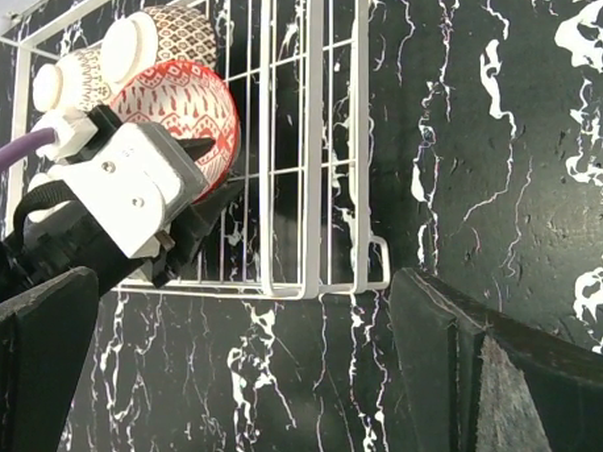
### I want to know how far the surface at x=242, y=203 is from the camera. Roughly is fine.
47 cm.

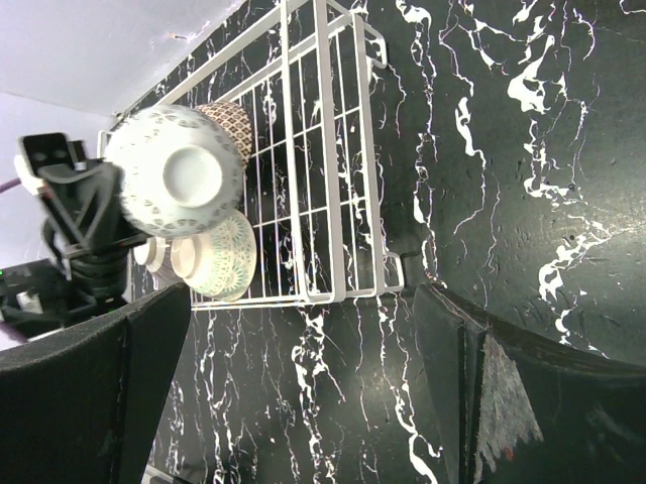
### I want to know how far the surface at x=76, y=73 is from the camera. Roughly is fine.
73 cm.

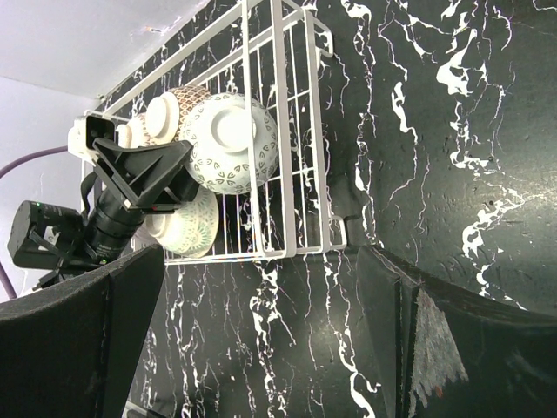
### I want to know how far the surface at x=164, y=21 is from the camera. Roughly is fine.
63 cm.

